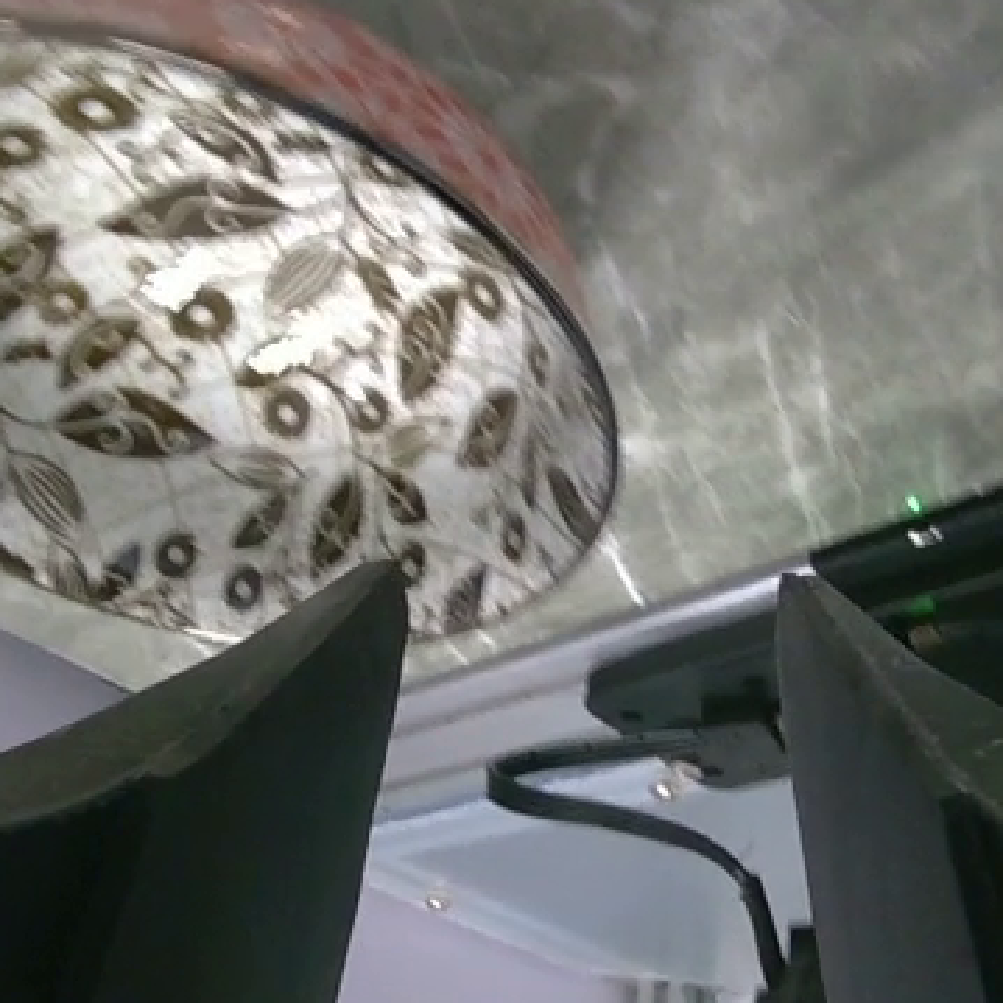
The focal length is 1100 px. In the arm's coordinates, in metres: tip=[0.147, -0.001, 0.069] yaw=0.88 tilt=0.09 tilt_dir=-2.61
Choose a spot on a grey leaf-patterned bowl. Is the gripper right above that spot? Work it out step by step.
Grey leaf-patterned bowl: pixel (174, 345)
Going straight down, the gripper lands at: (599, 525)
Offset right in the picture ≈ -0.080 m
Offset up in the picture ≈ -0.007 m, after correcting for the viewing angle (in raw pixels, the point is above the landing spot)
Picture right, in the arm's axes = (cos(yaw), sin(yaw)) = (cos(0.88), sin(0.88)) = (0.637, 0.771)
Picture up, in the arm's axes = (-sin(yaw), cos(yaw)) = (-0.771, 0.637)
Move = offset right × picture right + offset up × picture up = -0.080 × (0.637, 0.771) + (-0.007) × (-0.771, 0.637) = (-0.046, -0.066) m
New position = tip + move = (0.147, -0.001) + (-0.046, -0.066) = (0.101, -0.067) m
Length of the move = √((-0.046)² + (-0.066)²) = 0.080 m
Lined up (within 0.02 m)? 0.080 ≥ 0.02, so no
